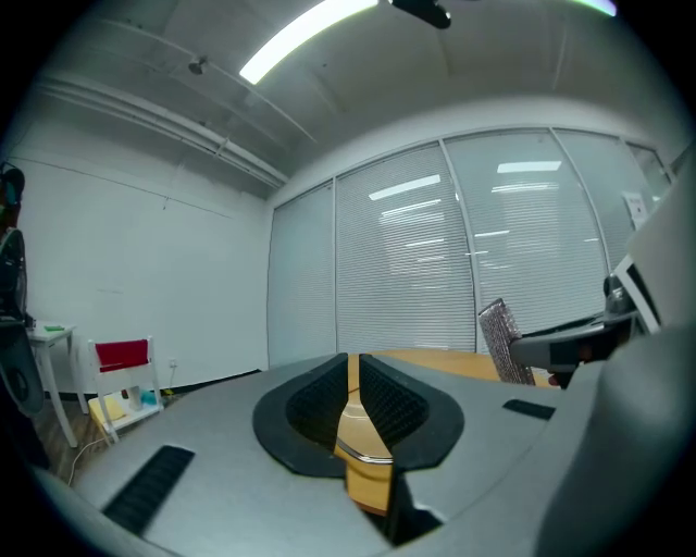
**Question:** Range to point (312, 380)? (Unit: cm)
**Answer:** 7

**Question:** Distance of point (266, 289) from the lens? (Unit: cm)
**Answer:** 205

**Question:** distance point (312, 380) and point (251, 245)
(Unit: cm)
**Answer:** 241

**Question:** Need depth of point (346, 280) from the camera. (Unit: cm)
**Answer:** 140

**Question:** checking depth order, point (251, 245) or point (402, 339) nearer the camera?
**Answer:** point (402, 339)

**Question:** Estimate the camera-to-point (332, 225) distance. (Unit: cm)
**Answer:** 156

